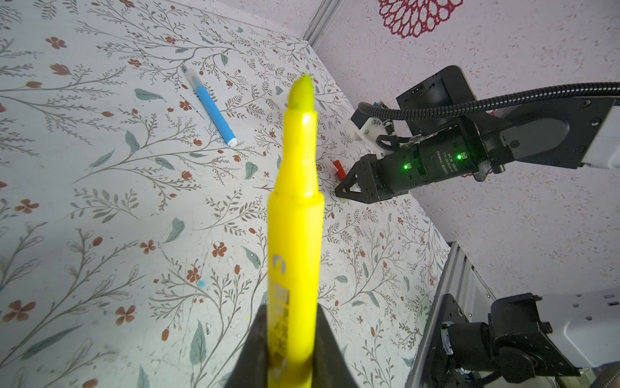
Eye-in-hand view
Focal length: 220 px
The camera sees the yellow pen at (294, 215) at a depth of 5.3 centimeters.
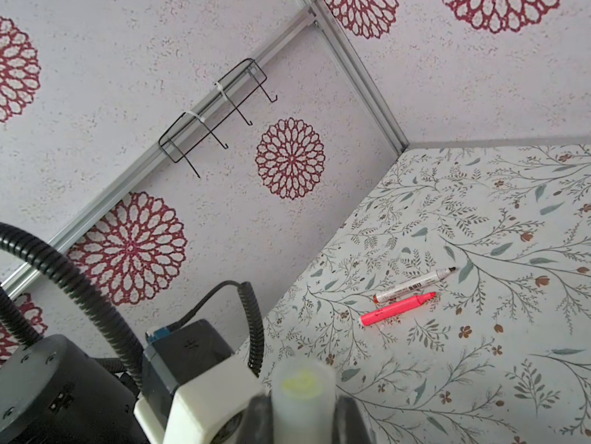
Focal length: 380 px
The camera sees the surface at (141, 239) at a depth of 73.9 centimeters.
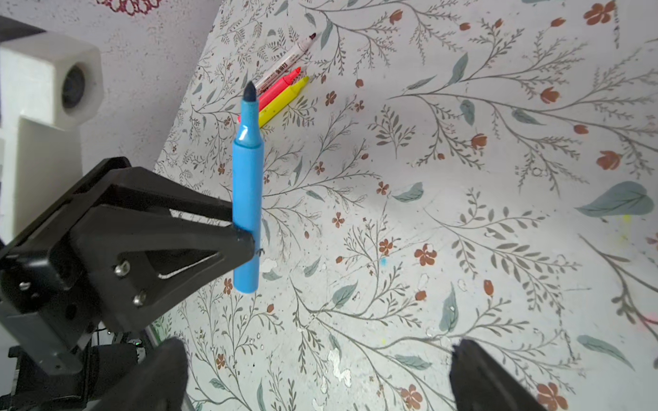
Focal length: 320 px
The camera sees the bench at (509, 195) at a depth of 23.2 centimeters.
